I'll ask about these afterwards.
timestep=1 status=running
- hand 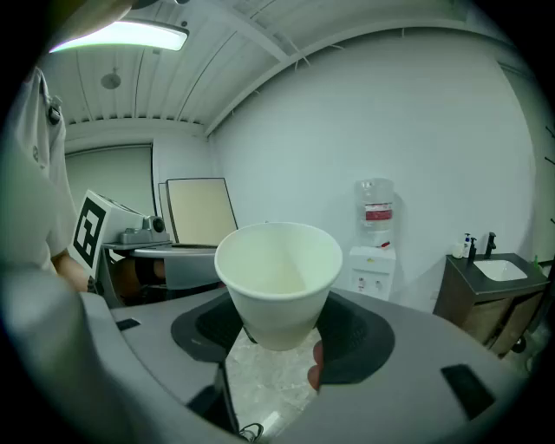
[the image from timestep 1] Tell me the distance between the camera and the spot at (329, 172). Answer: Around 104.2 centimetres.
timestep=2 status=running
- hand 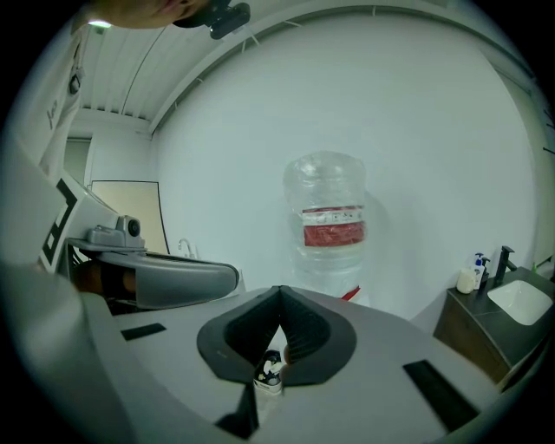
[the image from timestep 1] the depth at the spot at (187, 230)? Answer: Around 159.8 centimetres.
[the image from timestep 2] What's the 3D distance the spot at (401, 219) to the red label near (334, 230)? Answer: Around 36.5 centimetres.
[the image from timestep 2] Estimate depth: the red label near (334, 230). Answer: Around 31.7 centimetres.
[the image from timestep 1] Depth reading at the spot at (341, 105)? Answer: Around 83.7 centimetres.
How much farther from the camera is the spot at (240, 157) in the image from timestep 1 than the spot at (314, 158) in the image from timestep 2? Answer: 141.2 centimetres.
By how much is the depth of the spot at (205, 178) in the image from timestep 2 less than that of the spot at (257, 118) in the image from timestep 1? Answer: 54.7 centimetres.
